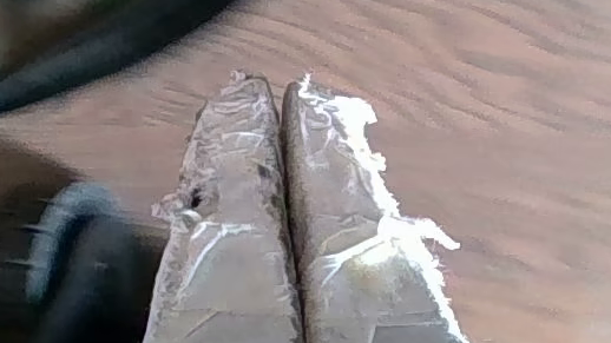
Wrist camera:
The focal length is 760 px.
the point at x=531, y=63 z-depth ... 437mm
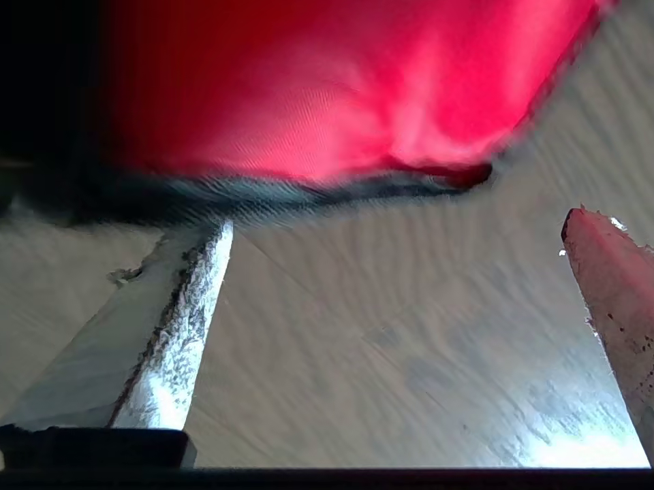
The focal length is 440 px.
the point at x=484, y=173 z-depth ... 196mm
